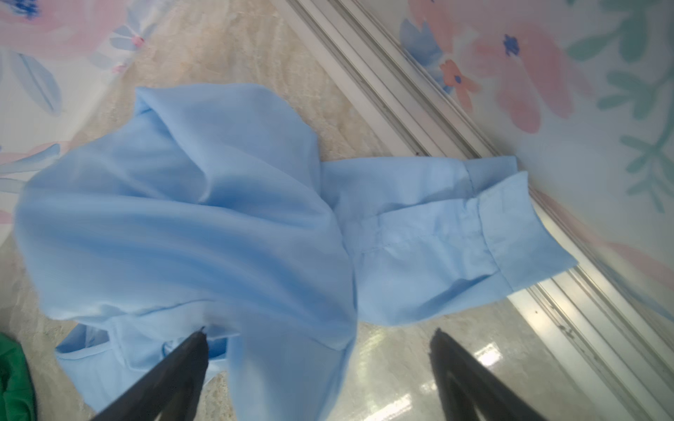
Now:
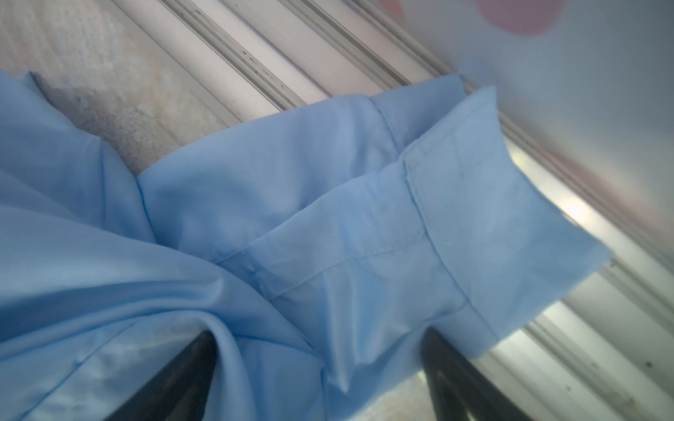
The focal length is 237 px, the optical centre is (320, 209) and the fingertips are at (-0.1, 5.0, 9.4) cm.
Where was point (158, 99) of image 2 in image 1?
[342, 119]
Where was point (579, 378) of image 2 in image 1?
[543, 310]
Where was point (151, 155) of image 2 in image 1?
[328, 145]
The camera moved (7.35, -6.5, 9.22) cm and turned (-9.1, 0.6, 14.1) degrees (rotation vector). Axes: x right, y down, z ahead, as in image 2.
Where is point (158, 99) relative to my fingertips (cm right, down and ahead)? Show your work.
Same point in image 1: (342, 119)
Lens distortion: small
Without the rotation = (342, 119) rotated by (9.1, -0.6, -14.1) degrees = (312, 71)
Disparity in x = 312 - 158 = 154 px
Pixels from centre = 312 - 320 = -8 px
Depth = (focal length × move right - pixels from centre × move ahead) / disparity = (237 × 7.35 - (-8) × 9.22) / 154 = (1741.95 - (-73.76)) / 154 = 1815.71 / 154 = 11.8 cm
Right of the camera ≈ -8.0 cm
Down from the camera ≈ -5.1 cm
Offset = (right, down, depth) - fingertips = (-8.0, -5.1, 11.8) - (-0.1, 5.0, 9.4) = (-7.9, -10.1, 2.4) cm
Would closing now pinch that exact spot? no
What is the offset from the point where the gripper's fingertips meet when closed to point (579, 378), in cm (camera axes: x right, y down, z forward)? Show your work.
Same point in image 1: (543, 310)
Lens distortion: small
Without the rotation = (543, 310) rotated by (9.1, -0.6, -14.1) degrees = (543, 214)
Disparity in y = 214 - 378 = -164 px
Pixels from centre = 214 - 209 = 5 px
Depth = (focal length × move down - pixels from centre × move ahead) / disparity = (237 × (-6.5) - 5 × 9.22) / (-164) = (-1540.5 - 46.1) / (-164) = -1586.6 / (-164) = 9.7 cm
Right of the camera ≈ 10.7 cm
Down from the camera ≈ 6.5 cm
Offset = (right, down, depth) - fingertips = (10.7, 6.5, 9.7) - (-0.1, 5.0, 9.4) = (10.8, 1.5, 0.3) cm
Would closing now pinch that exact spot? no
